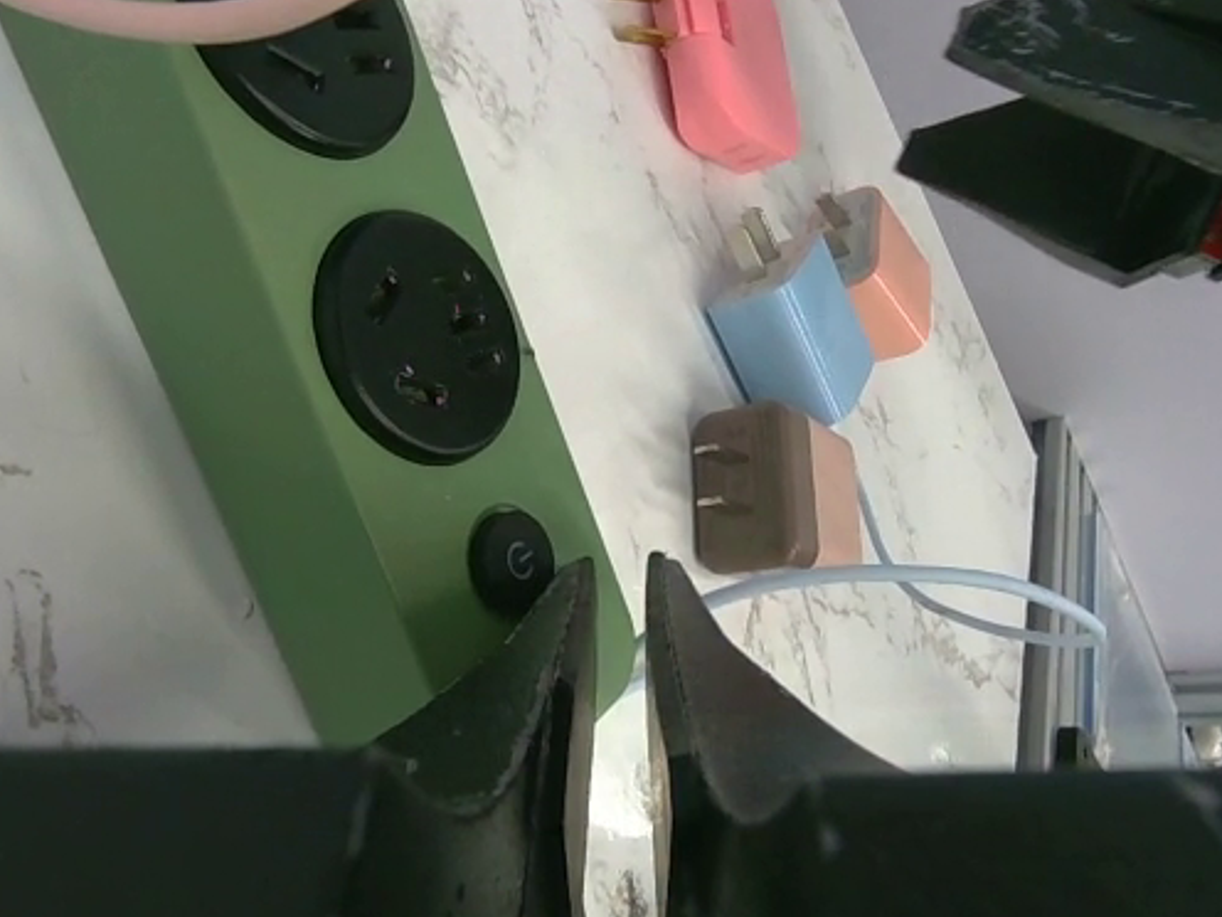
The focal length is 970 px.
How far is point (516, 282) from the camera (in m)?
0.201
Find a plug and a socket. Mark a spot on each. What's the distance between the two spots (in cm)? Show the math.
Plug: pixel (774, 479), depth ≈ 23.1 cm
Socket: pixel (420, 346), depth ≈ 13.4 cm
Gap in the image plane ≈ 6.7 cm
Depth gap = 23.1 - 13.4 = 9.7 cm
Total distance = √(gap in the image plane² + depth gap²) = √(6.7² + 9.7²) = 11.8 cm
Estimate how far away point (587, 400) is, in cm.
21.4
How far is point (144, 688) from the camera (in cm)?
12.7
